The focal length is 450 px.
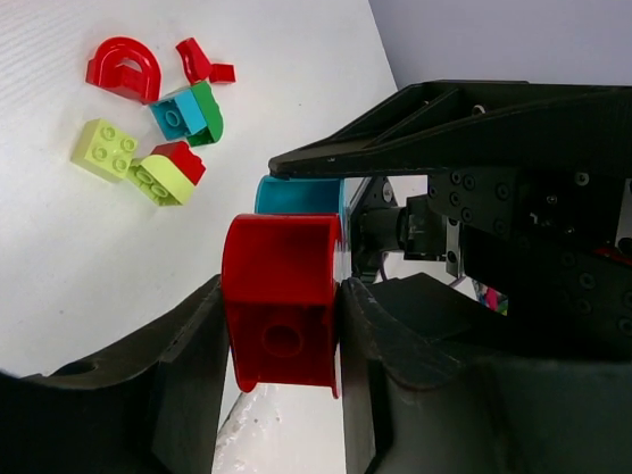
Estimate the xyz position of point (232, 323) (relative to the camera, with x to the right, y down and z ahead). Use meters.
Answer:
(-0.025, 0.025, 0.130)

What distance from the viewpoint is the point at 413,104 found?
189 millimetres

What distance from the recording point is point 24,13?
26.6 centimetres

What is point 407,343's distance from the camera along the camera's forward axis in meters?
0.090

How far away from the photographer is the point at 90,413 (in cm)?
5.0

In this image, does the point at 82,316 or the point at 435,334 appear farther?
the point at 82,316

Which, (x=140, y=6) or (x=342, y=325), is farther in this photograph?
(x=140, y=6)

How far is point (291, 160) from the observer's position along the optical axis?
16.4 centimetres

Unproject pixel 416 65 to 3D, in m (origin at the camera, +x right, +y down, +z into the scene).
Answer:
(0.166, -0.283, 0.737)

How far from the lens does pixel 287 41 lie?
0.484m

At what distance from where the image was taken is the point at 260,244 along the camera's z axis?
127 millimetres

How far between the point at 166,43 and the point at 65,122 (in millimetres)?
114

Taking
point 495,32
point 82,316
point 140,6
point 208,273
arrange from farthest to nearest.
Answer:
point 495,32
point 208,273
point 140,6
point 82,316

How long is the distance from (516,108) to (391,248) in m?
0.454

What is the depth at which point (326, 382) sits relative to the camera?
0.456ft

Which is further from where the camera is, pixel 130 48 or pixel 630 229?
pixel 130 48

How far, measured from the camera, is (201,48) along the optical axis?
15.15 inches

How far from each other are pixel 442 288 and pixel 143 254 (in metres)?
0.232

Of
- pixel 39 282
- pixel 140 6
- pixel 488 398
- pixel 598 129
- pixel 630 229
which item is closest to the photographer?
pixel 488 398

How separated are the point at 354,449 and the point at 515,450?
7.0cm

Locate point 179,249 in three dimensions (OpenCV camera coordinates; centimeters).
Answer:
(-11.5, 1.0, 36.7)

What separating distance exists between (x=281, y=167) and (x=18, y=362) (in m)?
0.224

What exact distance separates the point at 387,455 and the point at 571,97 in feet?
0.376
